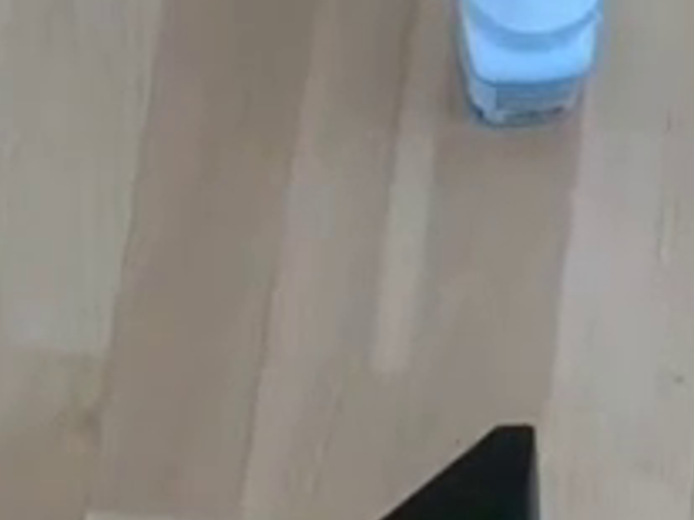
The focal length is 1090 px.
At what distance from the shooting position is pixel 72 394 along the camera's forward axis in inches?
14.61

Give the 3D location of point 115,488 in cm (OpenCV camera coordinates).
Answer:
(-7.0, 7.2, 36.6)

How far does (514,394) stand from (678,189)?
0.090 meters

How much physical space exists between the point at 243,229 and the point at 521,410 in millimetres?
109

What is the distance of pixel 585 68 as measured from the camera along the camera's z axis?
0.318 meters

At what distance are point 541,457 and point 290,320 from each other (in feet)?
0.308

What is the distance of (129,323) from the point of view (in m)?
0.372

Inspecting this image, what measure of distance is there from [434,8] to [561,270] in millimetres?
99

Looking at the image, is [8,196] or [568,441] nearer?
[568,441]

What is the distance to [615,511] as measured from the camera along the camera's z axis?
34.9 centimetres

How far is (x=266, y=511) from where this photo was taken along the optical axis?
1.184 ft

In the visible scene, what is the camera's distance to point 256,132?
0.376 meters

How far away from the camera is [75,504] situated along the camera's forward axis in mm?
367

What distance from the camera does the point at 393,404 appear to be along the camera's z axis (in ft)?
1.184

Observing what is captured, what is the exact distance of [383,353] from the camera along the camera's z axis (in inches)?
14.29

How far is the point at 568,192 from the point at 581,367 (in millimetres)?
59

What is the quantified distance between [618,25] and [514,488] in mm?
308

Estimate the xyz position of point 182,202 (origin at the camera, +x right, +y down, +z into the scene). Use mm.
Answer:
(-50, -18, 375)

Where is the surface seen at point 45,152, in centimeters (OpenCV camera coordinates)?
(-9.3, -3.4, 38.1)
